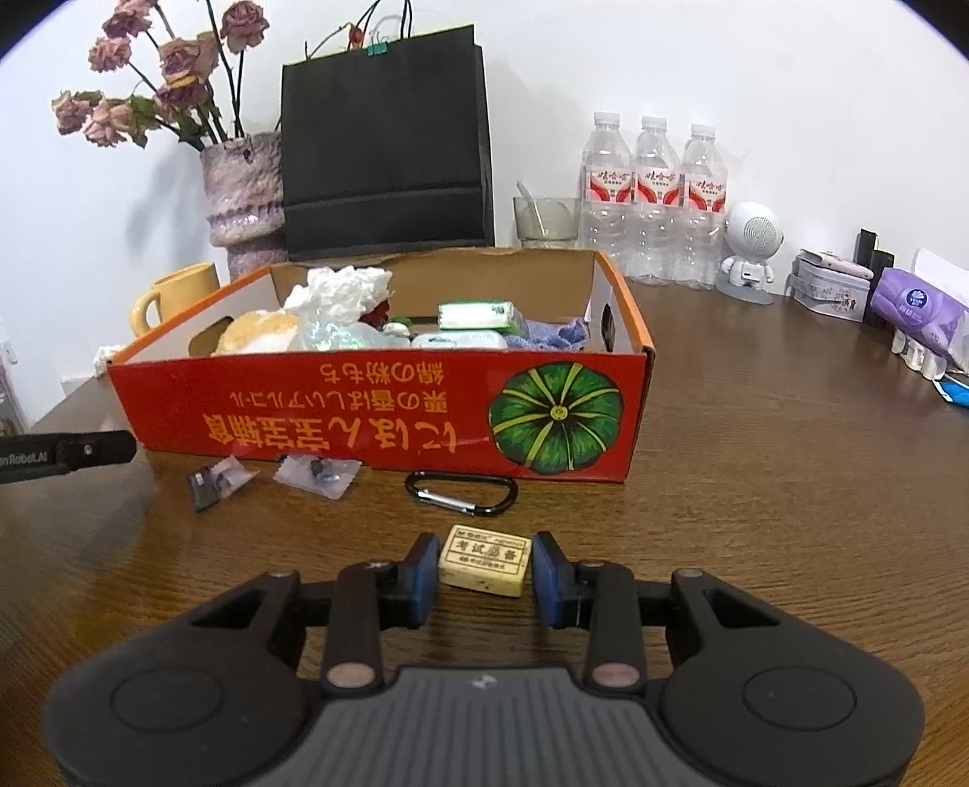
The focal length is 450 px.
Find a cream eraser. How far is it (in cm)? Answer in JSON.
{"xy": [485, 560], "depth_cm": 14.5}
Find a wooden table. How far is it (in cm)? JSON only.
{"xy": [788, 485], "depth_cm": 20.7}
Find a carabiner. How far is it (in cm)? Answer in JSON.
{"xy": [462, 492], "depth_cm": 21.8}
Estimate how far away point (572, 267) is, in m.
0.371
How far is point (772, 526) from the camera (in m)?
0.184
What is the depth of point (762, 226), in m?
0.446
